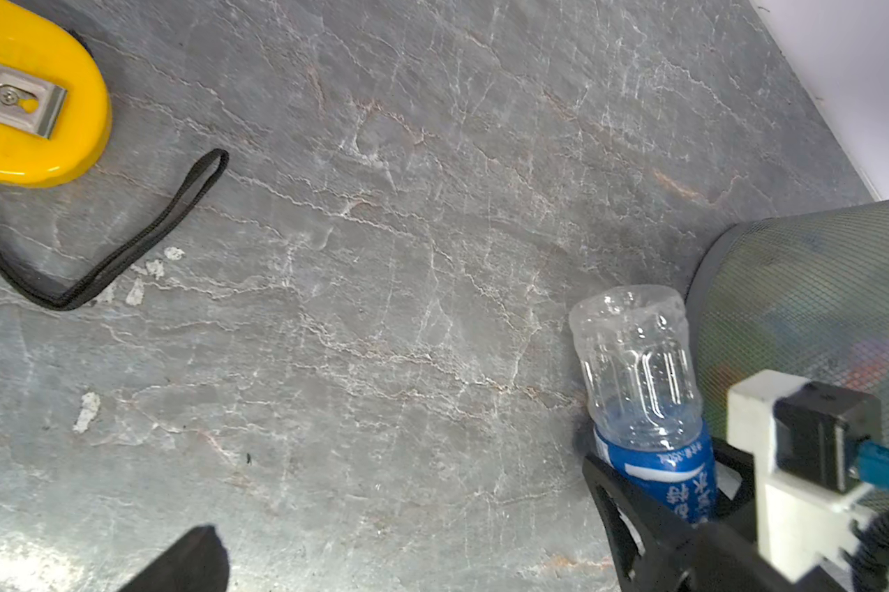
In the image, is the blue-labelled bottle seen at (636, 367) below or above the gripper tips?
above

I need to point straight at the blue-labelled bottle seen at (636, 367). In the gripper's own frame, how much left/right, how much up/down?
right: 102 mm, then down: 61 mm

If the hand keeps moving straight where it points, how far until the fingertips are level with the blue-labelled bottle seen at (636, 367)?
145 mm

